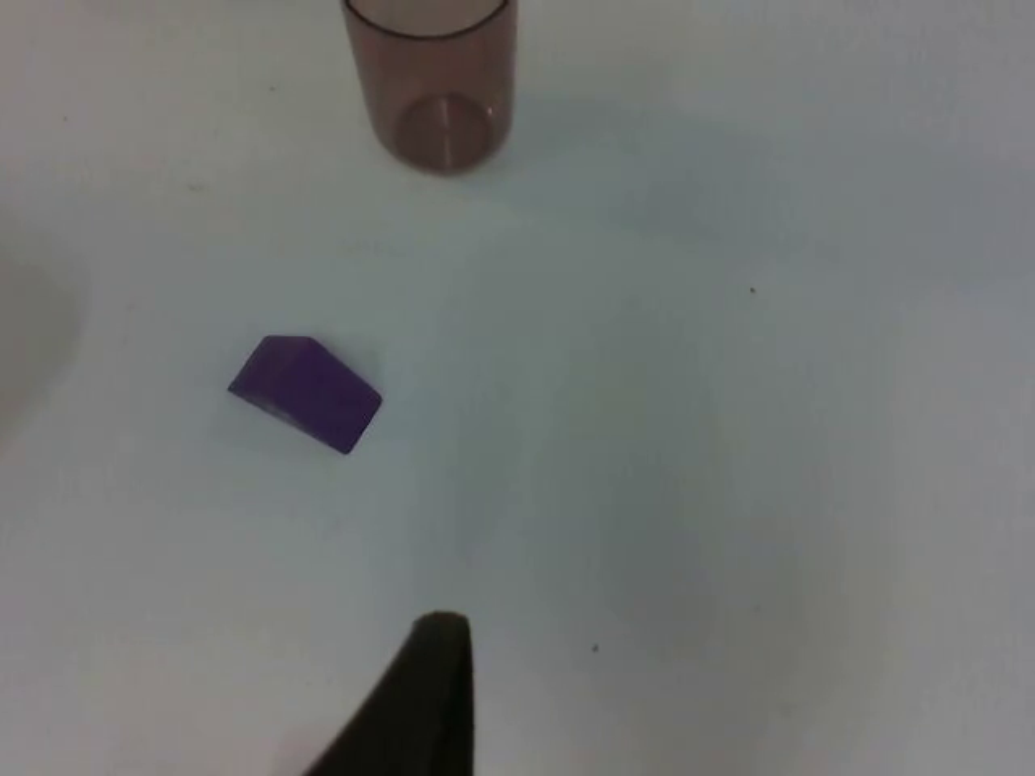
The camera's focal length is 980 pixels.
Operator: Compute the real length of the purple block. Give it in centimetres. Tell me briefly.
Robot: 6 cm or so.
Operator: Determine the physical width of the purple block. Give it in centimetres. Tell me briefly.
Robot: 3 cm
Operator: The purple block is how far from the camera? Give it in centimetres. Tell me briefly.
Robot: Looks like 37 cm.
